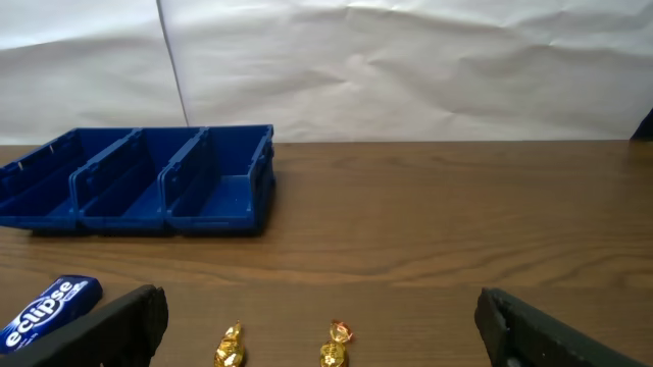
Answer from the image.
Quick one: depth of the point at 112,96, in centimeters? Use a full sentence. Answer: The image puts the point at 112,96 at a depth of 58 centimetres.
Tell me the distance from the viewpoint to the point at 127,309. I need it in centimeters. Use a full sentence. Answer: The camera sees the point at 127,309 at a depth of 8 centimetres.
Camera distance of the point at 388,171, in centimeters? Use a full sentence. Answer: From the viewpoint of this photo, the point at 388,171 is 51 centimetres away.
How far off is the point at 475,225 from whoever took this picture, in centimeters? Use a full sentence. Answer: The distance between the lens and the point at 475,225 is 39 centimetres.
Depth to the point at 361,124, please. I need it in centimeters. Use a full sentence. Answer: The point at 361,124 lies at roughly 58 centimetres from the camera.
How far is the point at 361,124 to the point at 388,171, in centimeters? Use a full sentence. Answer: Measured in 3D, the distance from the point at 361,124 to the point at 388,171 is 12 centimetres.
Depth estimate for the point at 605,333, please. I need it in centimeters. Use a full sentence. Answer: In camera coordinates, the point at 605,333 has a depth of 27 centimetres.
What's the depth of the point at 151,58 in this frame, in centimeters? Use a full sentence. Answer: The point at 151,58 sits 54 centimetres from the camera.
